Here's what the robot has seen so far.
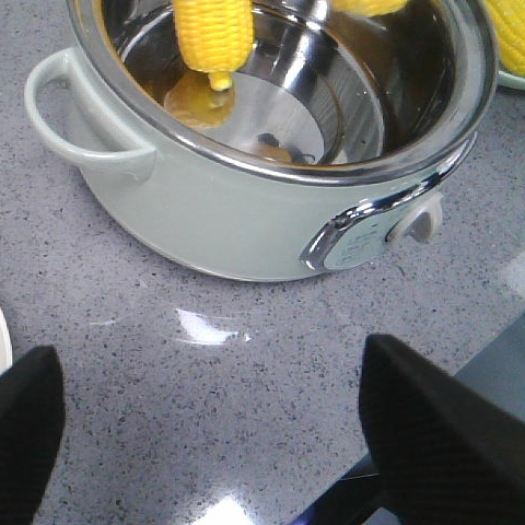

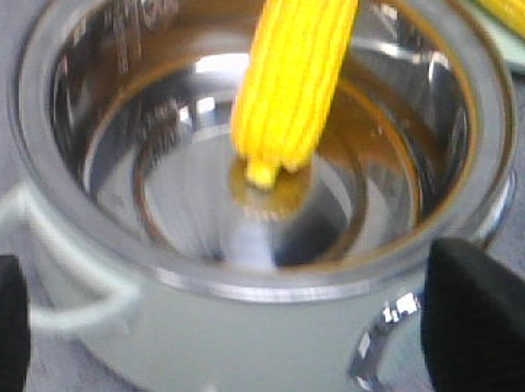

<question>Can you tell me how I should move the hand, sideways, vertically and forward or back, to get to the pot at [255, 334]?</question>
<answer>Go 16 mm right, 114 mm down and 131 mm forward.</answer>
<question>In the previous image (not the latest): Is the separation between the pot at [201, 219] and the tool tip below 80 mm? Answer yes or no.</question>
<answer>no</answer>
